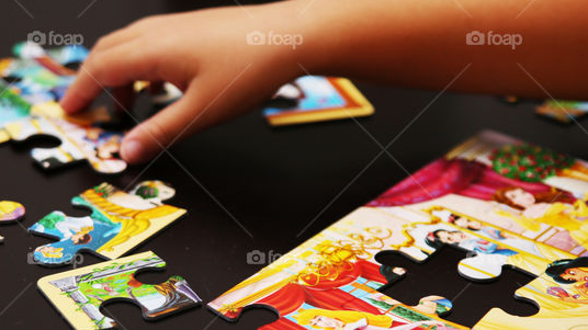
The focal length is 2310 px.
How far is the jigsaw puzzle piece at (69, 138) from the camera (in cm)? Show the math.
Edge pixels: (16, 122), (124, 170)
Real size ≈ 4.0 cm
Apparent size = √((124 - 16)² + (170 - 122)²) = 118 px
Distance from the camera = focal length × real size / apparent size = 2310 × 4.0 / 118 = 78.3 cm
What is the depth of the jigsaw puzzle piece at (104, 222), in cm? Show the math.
Edge pixels: (37, 265), (167, 184)
Real size ≈ 4.9 cm
Apparent size = √((167 - 37)² + (265 - 184)²) = 153 px
Distance from the camera = focal length × real size / apparent size = 2310 × 4.9 / 153 = 74.0 cm
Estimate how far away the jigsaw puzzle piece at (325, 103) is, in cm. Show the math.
Edge pixels: (263, 115), (371, 103)
Real size ≈ 3.9 cm
Apparent size = √((371 - 263)² + (115 - 103)²) = 109 px
Distance from the camera = focal length × real size / apparent size = 2310 × 3.9 / 109 = 82.7 cm
